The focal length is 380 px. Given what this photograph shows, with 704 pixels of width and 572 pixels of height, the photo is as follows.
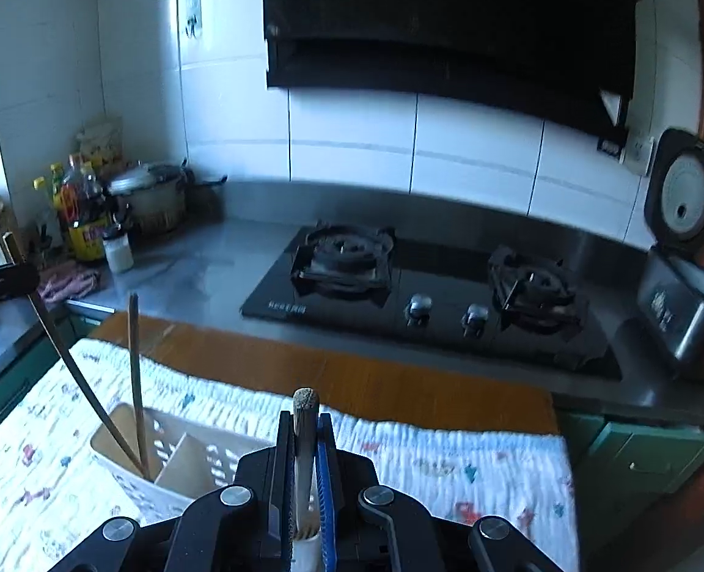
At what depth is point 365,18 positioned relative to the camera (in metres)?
0.686

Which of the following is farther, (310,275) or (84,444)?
(310,275)

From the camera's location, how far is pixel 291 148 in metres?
0.975

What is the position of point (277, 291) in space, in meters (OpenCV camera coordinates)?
(-0.144, 0.011, 0.724)

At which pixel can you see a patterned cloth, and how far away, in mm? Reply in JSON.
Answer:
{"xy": [472, 483], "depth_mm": 376}

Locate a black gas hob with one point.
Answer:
[423,293]

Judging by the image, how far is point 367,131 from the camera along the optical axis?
3.013ft

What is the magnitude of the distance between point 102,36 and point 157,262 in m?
0.847

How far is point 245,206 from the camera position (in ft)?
3.430

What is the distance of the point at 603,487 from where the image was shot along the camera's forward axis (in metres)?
0.588

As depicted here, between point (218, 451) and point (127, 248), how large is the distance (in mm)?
691

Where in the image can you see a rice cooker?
(686,305)

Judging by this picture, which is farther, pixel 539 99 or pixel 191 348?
pixel 539 99

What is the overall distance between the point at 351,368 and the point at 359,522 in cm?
48.3

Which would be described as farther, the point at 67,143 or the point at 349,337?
the point at 67,143

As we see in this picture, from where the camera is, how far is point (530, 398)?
509mm

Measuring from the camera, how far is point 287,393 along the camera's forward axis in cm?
48.9

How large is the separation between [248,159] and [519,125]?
738 millimetres

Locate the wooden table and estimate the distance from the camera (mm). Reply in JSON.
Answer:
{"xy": [362, 370], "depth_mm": 543}

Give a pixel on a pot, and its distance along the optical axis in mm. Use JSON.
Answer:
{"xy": [151, 201], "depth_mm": 881}

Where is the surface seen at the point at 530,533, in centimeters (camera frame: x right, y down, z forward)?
(21.1, 26.0, 31.6)

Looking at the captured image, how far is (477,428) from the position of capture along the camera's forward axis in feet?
1.499
